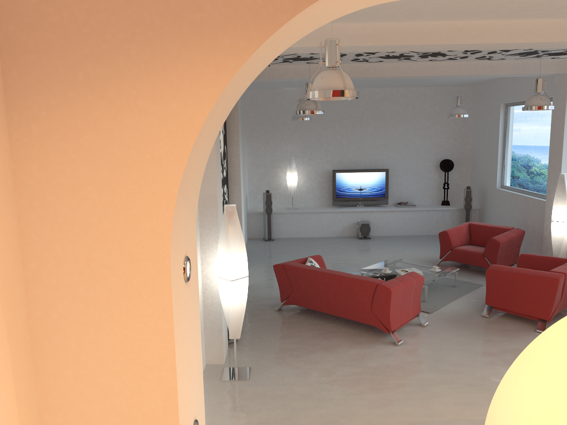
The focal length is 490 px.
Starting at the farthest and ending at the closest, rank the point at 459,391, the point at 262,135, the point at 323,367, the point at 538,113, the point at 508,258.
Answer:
the point at 262,135 > the point at 538,113 > the point at 508,258 > the point at 323,367 > the point at 459,391

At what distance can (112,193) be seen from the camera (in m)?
1.62

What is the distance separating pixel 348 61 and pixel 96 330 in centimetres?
640

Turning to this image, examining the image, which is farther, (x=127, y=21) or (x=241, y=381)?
(x=241, y=381)

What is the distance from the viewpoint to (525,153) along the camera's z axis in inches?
379

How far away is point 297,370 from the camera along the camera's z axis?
17.0ft

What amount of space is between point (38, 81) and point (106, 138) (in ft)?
0.89

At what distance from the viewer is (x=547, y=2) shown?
161 inches

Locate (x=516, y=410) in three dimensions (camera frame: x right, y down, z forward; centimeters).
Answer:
(99, 84, 208)

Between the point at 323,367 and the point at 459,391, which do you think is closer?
the point at 459,391

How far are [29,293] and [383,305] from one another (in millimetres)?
4577

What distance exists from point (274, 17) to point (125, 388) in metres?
1.35

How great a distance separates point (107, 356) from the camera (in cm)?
171

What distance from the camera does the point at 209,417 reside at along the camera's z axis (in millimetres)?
4338

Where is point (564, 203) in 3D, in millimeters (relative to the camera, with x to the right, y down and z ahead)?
(4249, -130, 7424)

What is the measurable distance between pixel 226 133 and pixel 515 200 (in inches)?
237

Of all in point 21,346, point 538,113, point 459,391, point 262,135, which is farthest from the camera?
point 262,135

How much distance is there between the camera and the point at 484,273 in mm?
8543

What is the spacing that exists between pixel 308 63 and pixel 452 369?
4.71m

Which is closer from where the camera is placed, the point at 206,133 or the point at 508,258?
the point at 206,133

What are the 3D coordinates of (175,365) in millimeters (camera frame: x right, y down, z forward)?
(-377, 535, 1717)

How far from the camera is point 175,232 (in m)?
1.70

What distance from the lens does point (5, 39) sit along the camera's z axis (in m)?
1.54
